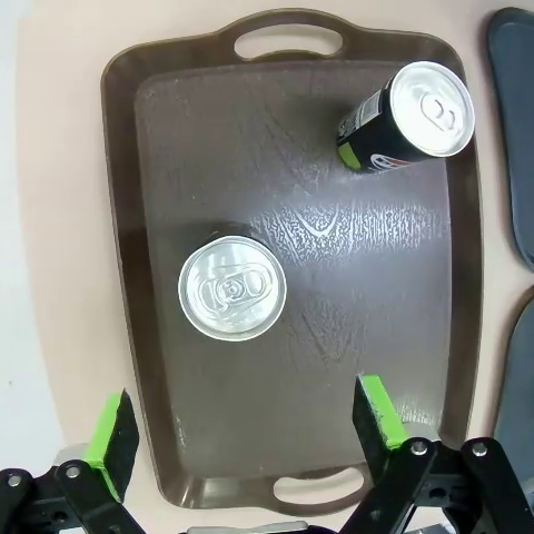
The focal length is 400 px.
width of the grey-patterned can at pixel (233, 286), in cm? 5.2 cm.
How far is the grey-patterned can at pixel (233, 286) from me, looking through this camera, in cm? 19.3 cm.
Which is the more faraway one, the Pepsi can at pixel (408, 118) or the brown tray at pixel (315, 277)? The brown tray.
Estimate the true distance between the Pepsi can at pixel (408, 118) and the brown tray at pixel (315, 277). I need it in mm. 157 mm.
